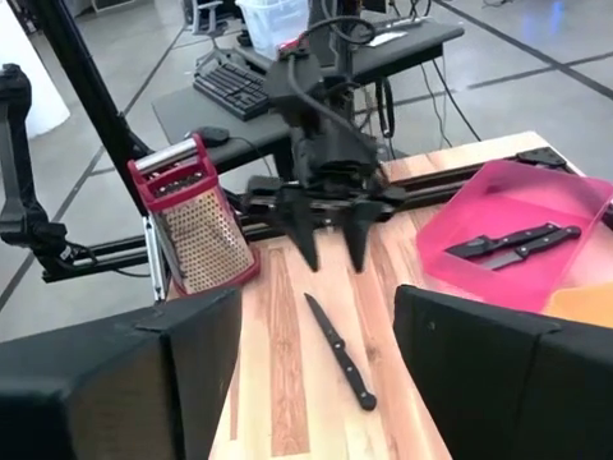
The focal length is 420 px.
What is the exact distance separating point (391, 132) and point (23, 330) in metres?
1.99

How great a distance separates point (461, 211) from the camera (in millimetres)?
714

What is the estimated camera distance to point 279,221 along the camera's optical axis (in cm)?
46.2

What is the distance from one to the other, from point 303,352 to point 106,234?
90.65 inches

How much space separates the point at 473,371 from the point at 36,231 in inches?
33.50

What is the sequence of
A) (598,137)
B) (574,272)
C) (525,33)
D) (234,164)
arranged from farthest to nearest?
(525,33) > (598,137) > (234,164) > (574,272)

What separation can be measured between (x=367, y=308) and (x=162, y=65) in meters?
4.40

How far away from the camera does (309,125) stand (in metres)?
0.45

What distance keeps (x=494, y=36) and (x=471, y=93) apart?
1291mm

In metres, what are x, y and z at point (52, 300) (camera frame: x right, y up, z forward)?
(-1.356, -0.379, 2.104)

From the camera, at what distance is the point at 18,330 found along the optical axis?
1.97m

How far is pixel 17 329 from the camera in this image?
1.98m

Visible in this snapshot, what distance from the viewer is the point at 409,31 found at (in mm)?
1159

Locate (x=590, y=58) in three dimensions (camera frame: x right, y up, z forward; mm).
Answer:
(2133, 1294, 3255)

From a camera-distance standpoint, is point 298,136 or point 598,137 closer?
point 298,136

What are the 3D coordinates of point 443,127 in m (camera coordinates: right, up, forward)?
(0.901, 0.679, 2.800)

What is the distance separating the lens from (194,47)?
457.4cm

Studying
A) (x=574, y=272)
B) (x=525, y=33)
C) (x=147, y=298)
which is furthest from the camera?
(x=525, y=33)

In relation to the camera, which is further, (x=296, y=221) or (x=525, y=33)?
(x=525, y=33)

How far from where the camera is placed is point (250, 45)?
1.42 meters

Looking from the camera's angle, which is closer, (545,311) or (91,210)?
(545,311)

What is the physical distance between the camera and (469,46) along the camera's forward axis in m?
3.94

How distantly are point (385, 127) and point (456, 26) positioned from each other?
539 mm
